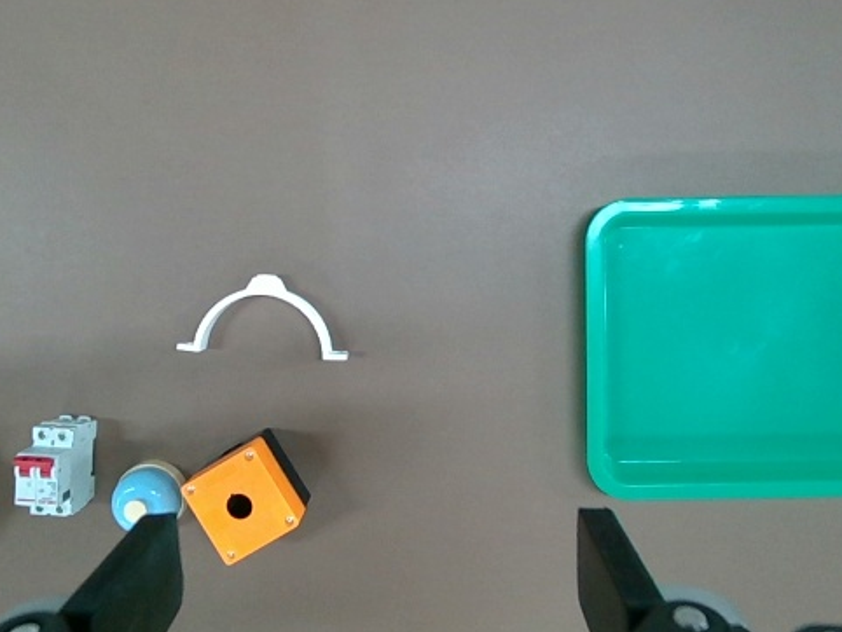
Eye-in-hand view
* **distance between the white clip seen at <266, 283> and the circuit breaker seen at <56, 479>:** 0.236 meters
* **the circuit breaker seen at <56, 479> width estimate:** 0.066 meters
* **the green tray observed depth:** 0.609 meters
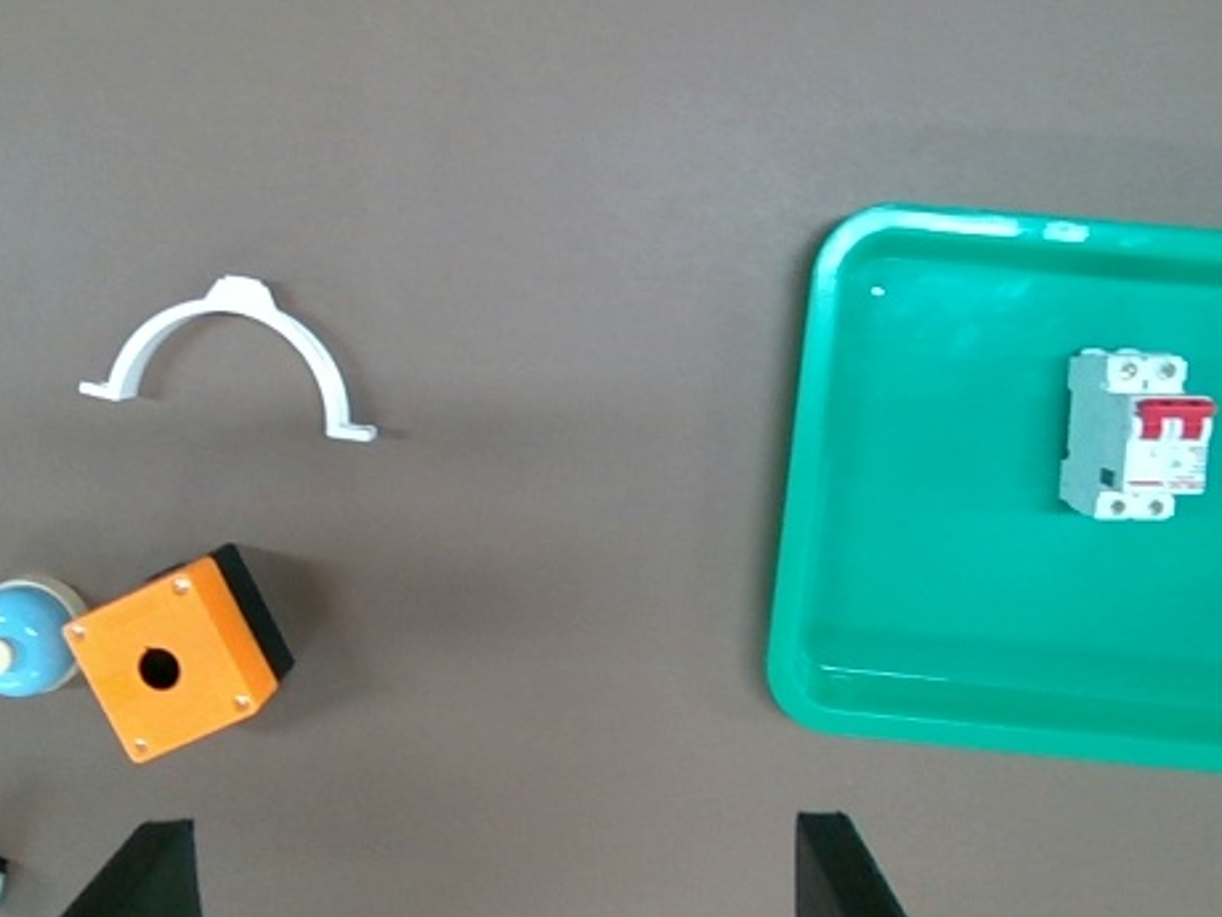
* **distance between the white clip seen at <235, 296> and the orange box seen at <181, 657>:** 0.181 meters
* **the orange box seen at <181, 657> width estimate:** 0.090 meters
* **the circuit breaker seen at <1138, 437> observed depth:** 0.448 meters
